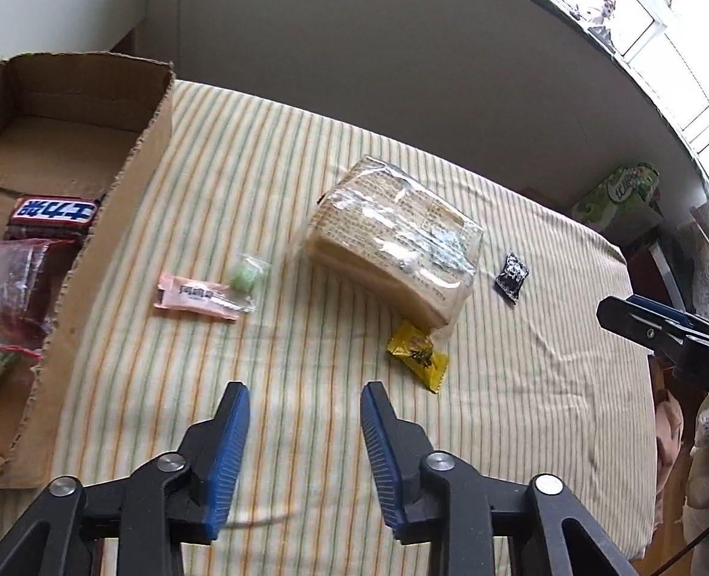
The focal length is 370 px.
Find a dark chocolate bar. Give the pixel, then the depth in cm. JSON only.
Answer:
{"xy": [53, 213], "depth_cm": 15.6}

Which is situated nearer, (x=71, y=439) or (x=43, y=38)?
(x=71, y=439)

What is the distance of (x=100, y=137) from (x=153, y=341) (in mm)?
163

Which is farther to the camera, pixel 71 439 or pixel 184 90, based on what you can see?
pixel 184 90

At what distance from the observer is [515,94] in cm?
62.4

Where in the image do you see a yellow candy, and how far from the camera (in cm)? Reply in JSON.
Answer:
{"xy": [417, 353], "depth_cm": 23.2}

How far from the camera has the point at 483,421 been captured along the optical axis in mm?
240

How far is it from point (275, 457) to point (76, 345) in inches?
4.71

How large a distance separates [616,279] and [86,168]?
0.580 metres

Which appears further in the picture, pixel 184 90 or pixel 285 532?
pixel 184 90

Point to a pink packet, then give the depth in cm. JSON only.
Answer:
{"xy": [191, 296], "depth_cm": 19.1}

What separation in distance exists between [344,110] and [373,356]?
0.614 meters

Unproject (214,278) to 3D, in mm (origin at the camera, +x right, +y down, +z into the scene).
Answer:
(-82, -6, 208)

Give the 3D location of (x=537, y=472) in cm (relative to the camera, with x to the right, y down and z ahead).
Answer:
(14.9, 14.1, 24.0)

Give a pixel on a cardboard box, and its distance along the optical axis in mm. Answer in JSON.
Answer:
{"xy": [144, 137], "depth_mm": 156}

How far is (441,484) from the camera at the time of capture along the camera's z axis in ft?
0.222

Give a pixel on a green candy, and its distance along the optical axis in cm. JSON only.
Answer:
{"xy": [246, 275], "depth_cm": 20.5}

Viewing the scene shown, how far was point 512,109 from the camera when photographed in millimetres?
659

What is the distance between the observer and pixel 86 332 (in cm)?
16.2

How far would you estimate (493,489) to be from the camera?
0.231 feet

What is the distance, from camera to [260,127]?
27.1 centimetres

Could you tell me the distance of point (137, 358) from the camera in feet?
0.552
